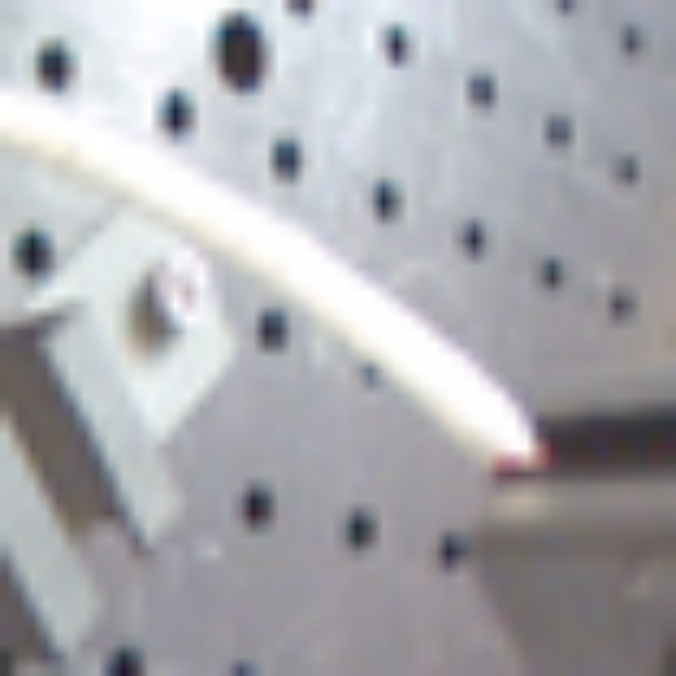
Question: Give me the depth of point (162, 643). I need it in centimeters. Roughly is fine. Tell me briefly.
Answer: 23 centimeters from the camera.

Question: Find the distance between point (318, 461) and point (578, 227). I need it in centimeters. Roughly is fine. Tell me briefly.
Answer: It comes to 9 centimeters.

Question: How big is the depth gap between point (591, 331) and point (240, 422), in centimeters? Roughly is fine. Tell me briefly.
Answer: About 6 centimeters further away.

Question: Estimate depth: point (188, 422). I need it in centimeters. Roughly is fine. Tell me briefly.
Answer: Depth: 24 centimeters.

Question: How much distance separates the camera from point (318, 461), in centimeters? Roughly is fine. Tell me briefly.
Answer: Roughly 25 centimeters.

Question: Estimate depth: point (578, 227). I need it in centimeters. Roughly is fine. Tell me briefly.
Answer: Looks like 30 centimeters.

